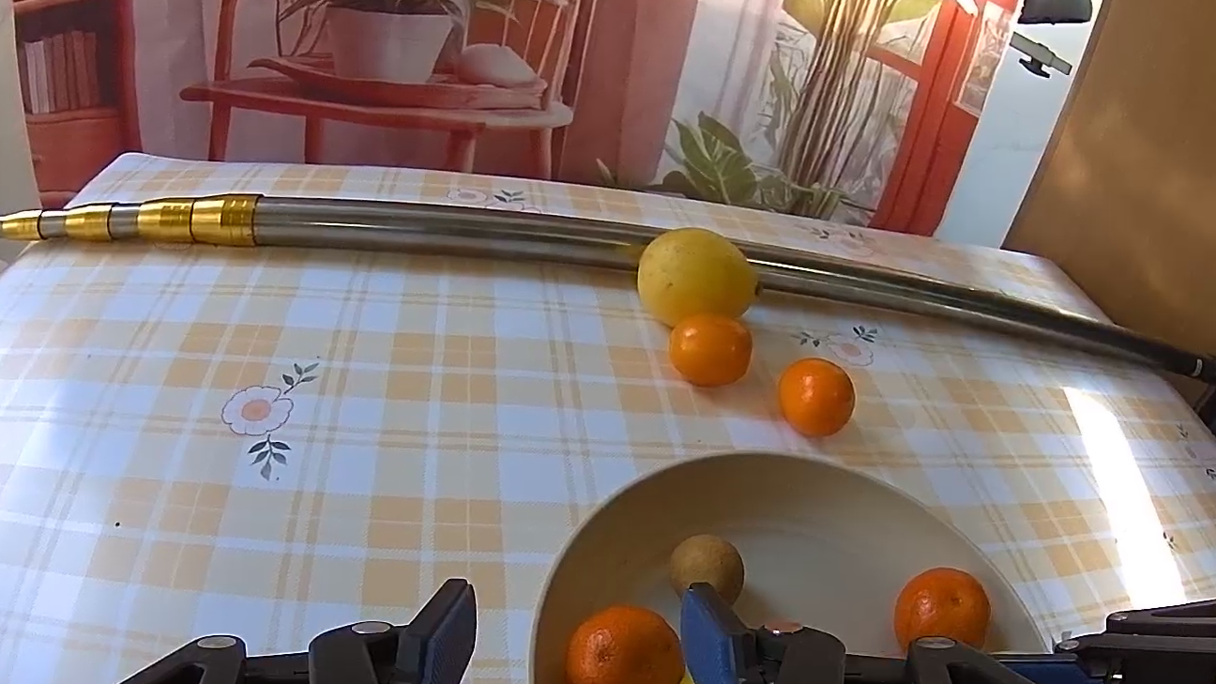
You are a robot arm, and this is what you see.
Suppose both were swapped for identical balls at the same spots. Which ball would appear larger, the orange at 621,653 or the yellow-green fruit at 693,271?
The orange.
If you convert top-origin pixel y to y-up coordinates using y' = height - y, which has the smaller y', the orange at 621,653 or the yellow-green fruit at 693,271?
The orange.
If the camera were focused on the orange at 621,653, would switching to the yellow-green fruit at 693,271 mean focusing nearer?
No.
